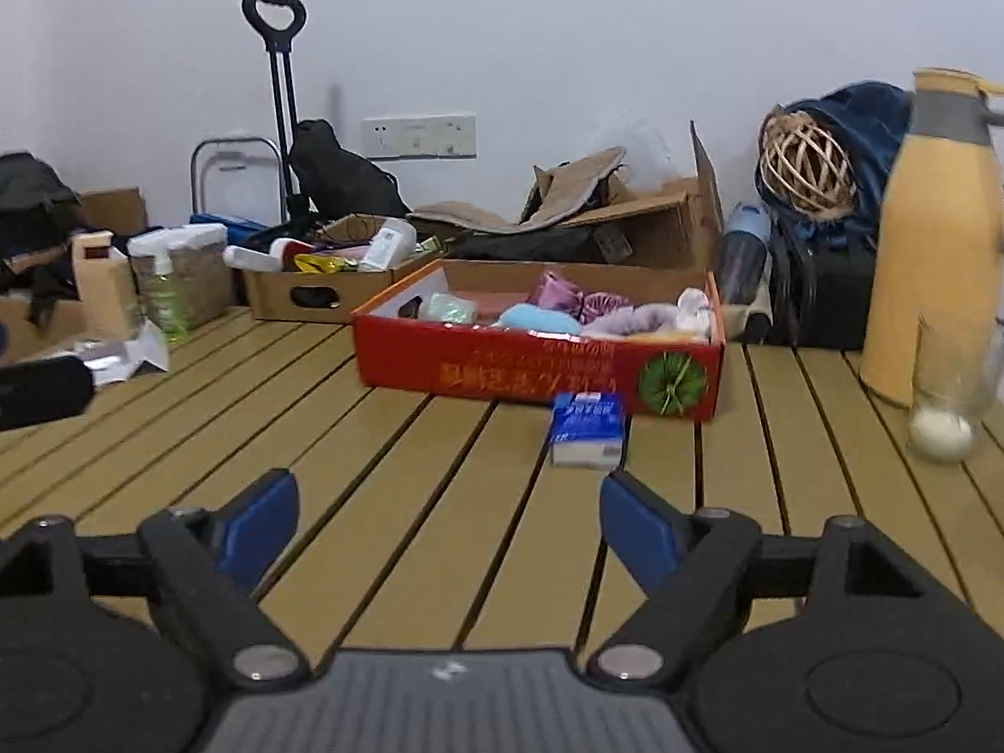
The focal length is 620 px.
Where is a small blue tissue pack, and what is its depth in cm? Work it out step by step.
Location: (588, 429)
Edge pixels: (550, 426), (626, 435)
Span in the image = √((626 - 550)² + (435 - 426)²) = 77 px
Actual span ≈ 5.6 cm
Depth = focal length × actual span / span in the image = 620 × 5.6 / 77 = 45.1 cm
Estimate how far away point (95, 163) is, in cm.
158.8
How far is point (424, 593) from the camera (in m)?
0.32
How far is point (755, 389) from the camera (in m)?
0.53
